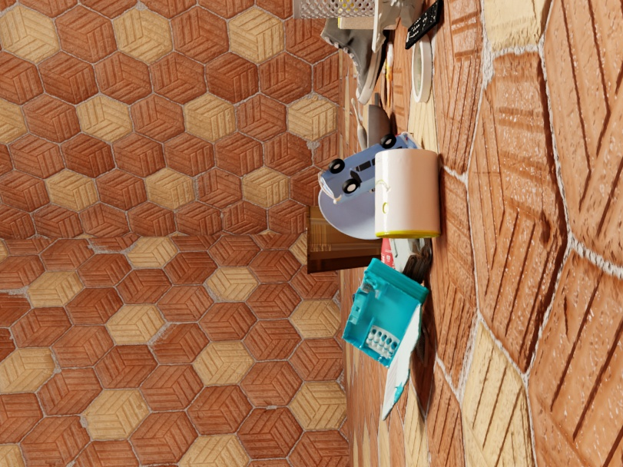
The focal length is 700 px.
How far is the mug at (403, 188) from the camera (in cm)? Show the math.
Edge pixels: (407, 148), (407, 238)
Real size across the view: about 11.4 cm
Size in pixels = 238 - 148 = 90 px
Distance from the camera = focal length * real size / size in pixels = 700 * 11.4 / 90 = 88.7 cm
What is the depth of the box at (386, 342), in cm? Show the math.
Edge pixels: (415, 281), (381, 419)
Real size across the view: about 20.9 cm
Size in pixels = sqrt((415 - 381)^2 + (419 - 281)^2) = 142 px
Distance from the camera = focal length * real size / size in pixels = 700 * 20.9 / 142 = 103.0 cm
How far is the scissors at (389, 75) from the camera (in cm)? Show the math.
Edge pixels: (389, 42), (388, 108)
Real size across the view: about 12.6 cm
Size in pixels = sqrt((389 - 388)^2 + (108 - 42)^2) = 66 px
Distance from the camera = focal length * real size / size in pixels = 700 * 12.6 / 66 = 133.6 cm
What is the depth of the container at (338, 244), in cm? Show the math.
Edge pixels: (306, 240), (381, 240)
Real size across the view: about 14.4 cm
Size in pixels = 381 - 306 = 75 px
Distance from the camera = focal length * real size / size in pixels = 700 * 14.4 / 75 = 134.4 cm
